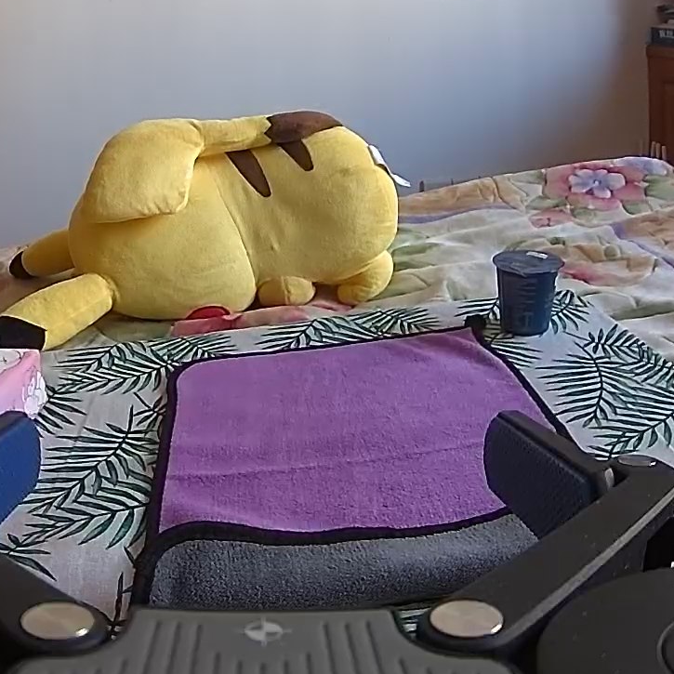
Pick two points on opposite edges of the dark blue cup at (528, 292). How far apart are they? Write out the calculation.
Actual span ≈ 7.8 cm
Endpoints: (528, 251), (528, 335)
Span in the image = 335 - 251 = 84 px
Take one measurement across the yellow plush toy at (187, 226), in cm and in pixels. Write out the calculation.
Actual span ≈ 21.5 cm
Endpoints: (172, 119), (199, 308)
Span in the image = √((199 - 172)² + (308 - 119)²) = 191 px
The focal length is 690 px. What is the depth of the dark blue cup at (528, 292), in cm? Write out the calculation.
Distance = focal length · actual span / span in the image = 690 · 7.8 / 84 = 64.1 cm
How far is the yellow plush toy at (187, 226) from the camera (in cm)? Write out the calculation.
Distance = focal length · actual span / span in the image = 690 · 21.5 / 191 = 77.7 cm
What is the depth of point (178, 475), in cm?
44.6
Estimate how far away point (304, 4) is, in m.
1.684
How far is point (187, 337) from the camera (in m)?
0.679
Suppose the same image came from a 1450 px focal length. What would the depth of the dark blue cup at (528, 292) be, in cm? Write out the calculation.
Distance = focal length · actual span / span in the image = 1450 · 7.8 / 84 = 134.6 cm
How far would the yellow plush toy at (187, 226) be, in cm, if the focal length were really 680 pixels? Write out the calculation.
Distance = focal length · actual span / span in the image = 680 · 21.5 / 191 = 76.5 cm
